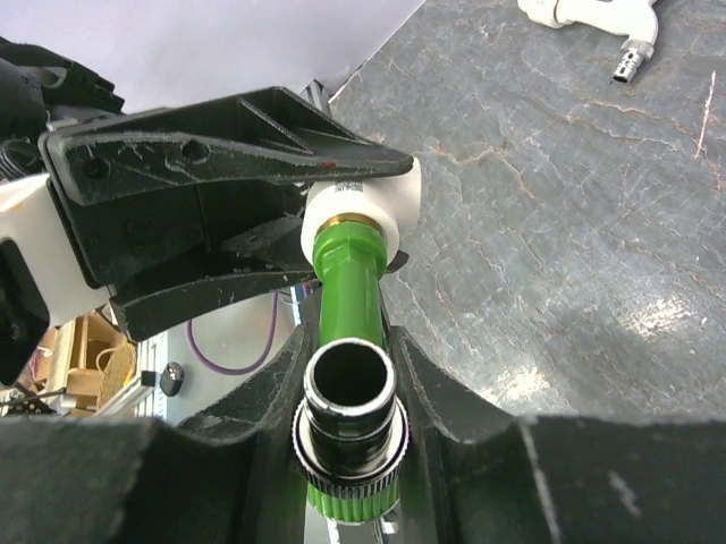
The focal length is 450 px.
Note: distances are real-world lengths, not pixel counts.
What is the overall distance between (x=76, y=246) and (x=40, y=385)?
2926mm

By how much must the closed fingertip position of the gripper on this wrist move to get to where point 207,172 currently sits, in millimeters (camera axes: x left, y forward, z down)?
(54, 12, -57)

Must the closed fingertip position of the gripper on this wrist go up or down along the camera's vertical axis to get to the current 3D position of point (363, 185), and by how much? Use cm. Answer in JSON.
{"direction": "up", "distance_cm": 5.5}

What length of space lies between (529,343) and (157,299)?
11.14 inches

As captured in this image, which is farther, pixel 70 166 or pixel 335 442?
pixel 70 166

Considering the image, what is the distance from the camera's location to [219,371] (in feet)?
2.141

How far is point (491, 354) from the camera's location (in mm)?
375

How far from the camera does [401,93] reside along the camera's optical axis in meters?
0.555

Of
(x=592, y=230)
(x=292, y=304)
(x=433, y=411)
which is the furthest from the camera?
(x=292, y=304)

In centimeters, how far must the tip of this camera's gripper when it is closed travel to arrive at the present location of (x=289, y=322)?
43.6

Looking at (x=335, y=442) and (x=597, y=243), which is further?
(x=597, y=243)

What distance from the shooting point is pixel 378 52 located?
0.614 m

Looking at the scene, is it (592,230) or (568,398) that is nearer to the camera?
(568,398)

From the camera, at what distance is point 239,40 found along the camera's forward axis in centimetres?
63.7

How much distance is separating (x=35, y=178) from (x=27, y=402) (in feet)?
9.577

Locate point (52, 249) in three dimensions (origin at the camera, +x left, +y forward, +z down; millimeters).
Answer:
(112, 160, -8)

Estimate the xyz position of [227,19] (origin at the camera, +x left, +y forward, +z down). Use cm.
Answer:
(18.5, 61.0, -35.2)

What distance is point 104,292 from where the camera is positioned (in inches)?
7.04

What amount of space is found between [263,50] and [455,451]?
722 mm

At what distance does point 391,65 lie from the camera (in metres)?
0.585

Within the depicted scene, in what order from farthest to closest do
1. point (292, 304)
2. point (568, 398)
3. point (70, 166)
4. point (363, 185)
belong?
point (292, 304)
point (568, 398)
point (363, 185)
point (70, 166)

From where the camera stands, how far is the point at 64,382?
219.7cm

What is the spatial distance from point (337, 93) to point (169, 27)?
24.4cm

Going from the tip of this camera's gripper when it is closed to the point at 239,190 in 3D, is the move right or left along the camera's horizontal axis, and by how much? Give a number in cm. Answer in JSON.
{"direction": "left", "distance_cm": 5.5}

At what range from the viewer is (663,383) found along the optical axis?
0.287m

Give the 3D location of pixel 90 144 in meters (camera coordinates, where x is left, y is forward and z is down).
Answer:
(0.087, 0.142, -0.042)

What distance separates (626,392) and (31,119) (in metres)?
0.376
